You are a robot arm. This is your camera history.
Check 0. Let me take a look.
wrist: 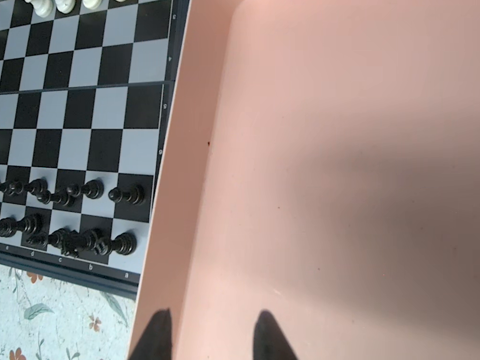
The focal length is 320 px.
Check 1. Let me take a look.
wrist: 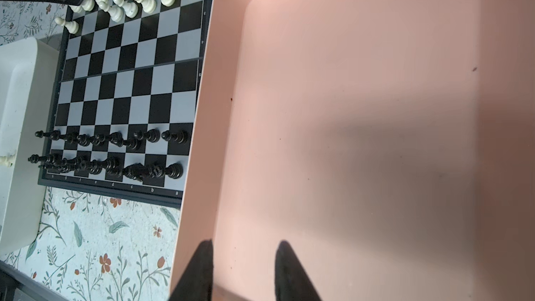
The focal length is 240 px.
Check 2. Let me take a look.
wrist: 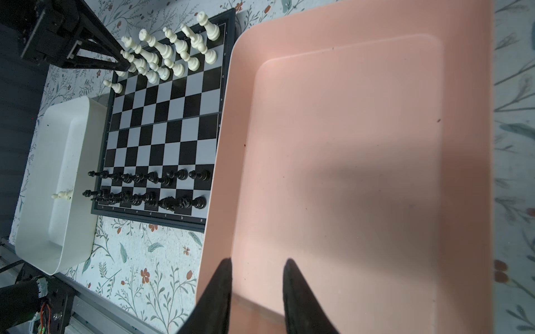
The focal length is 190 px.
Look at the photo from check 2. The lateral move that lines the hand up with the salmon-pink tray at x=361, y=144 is 9 cm right.
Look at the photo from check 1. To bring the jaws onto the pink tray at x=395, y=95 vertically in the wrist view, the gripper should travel 3 cm up.
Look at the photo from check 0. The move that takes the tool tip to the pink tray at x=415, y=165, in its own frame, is 10 cm right, 1 cm up and 8 cm forward.
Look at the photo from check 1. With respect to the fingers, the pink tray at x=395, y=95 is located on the right.
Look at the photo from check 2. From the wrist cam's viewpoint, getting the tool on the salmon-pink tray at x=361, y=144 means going up.
